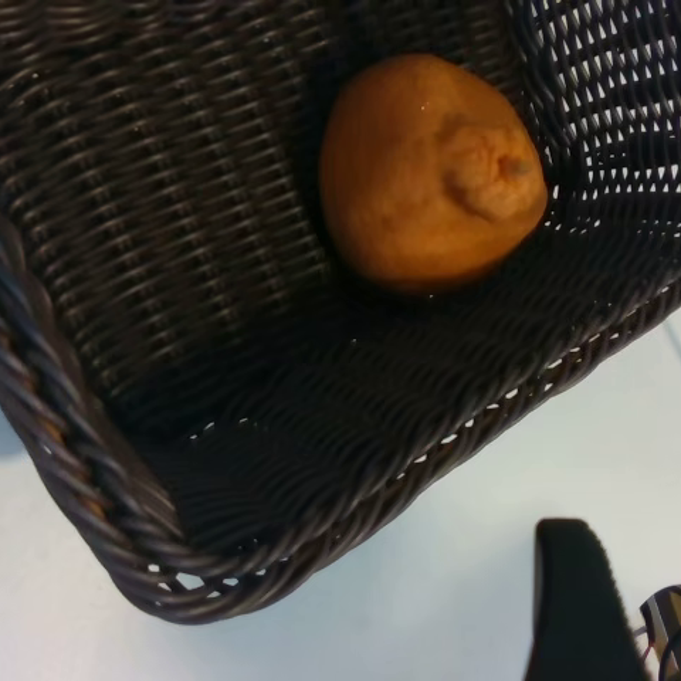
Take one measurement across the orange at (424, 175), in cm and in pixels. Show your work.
Actual size: about 8.7 cm
Opposite edges: (371, 67), (476, 278)
Size in pixels = sqrt((476 - 371)^2 + (278 - 67)^2) = 236 px
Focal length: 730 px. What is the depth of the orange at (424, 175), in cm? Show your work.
Depth = focal length * actual size / size in pixels = 730 * 8.7 / 236 = 26.9 cm
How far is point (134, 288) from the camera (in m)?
0.236
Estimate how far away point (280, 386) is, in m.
0.258
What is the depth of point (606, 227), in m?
0.303
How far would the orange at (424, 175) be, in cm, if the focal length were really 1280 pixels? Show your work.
Depth = focal length * actual size / size in pixels = 1280 * 8.7 / 236 = 47.2 cm
